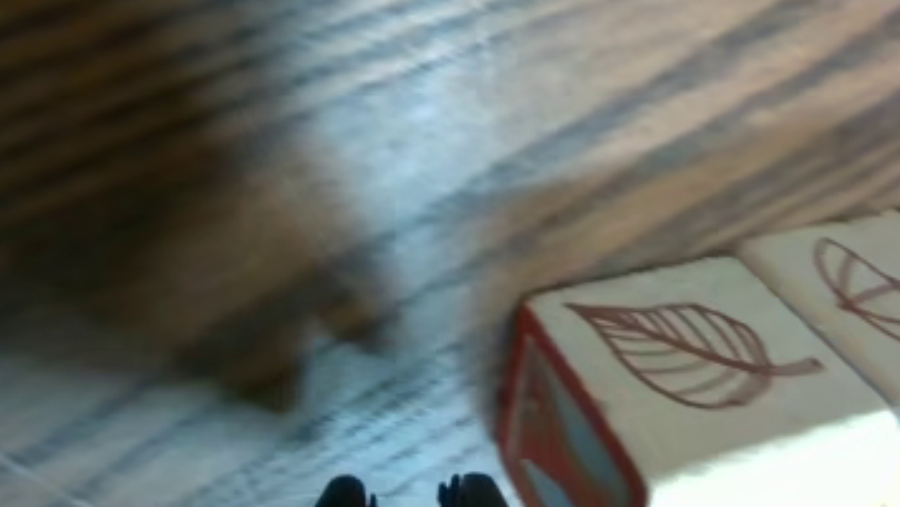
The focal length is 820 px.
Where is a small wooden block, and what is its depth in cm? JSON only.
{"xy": [694, 432], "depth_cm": 8.3}
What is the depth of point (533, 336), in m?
0.10
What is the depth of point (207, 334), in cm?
8.6
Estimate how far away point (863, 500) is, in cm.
9.2
